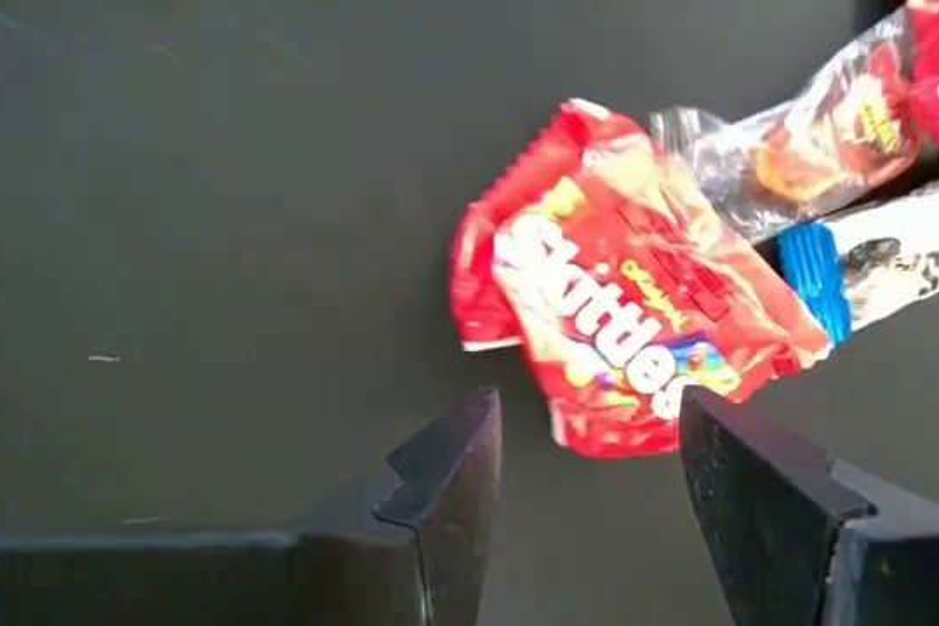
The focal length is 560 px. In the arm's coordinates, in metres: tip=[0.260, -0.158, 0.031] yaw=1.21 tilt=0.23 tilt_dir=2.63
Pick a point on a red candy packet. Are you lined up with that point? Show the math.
Red candy packet: at (600, 258)
Spot straight below the gripper: (587, 380)
Error right in the image ≈ 0.003 m
Error up in the image ≈ 0.028 m
Image right, in the arm's axes = (cos(yaw), sin(yaw)) = (cos(1.21), sin(1.21)) = (0.353, 0.936)
Image up, in the arm's axes = (-sin(yaw), cos(yaw)) = (-0.936, 0.353)
Move = error right × image right + error up × image up = 0.003 × (0.353, 0.936) + 0.028 × (-0.936, 0.353) = (-0.025, 0.013) m
Target = tip + move = (0.260, -0.158) + (-0.025, 0.013) = (0.235, -0.145) m
Distance to move = √((-0.025)² + 0.013²) = 0.028 m
Lined up (within 0.02 m)? 0.028 ≥ 0.02, so no
